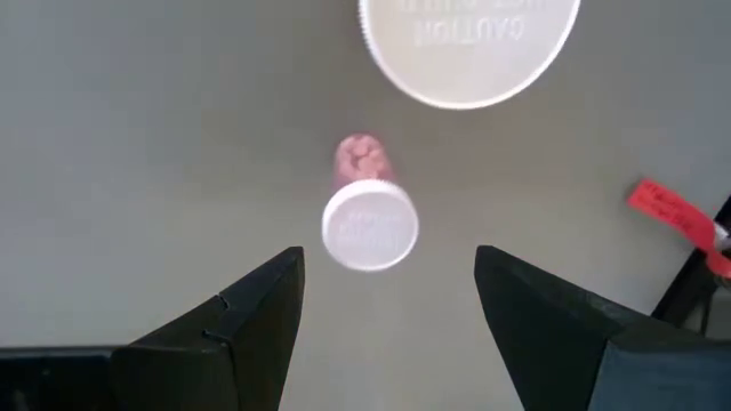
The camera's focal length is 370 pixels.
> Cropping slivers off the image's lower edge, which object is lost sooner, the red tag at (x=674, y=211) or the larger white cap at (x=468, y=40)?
The red tag
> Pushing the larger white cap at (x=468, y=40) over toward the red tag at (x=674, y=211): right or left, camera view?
Right
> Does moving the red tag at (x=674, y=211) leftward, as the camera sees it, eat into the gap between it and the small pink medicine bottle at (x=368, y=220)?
Yes
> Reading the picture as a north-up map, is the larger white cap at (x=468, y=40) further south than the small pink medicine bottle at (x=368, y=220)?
No
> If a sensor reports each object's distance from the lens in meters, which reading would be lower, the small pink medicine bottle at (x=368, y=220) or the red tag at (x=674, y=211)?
The small pink medicine bottle
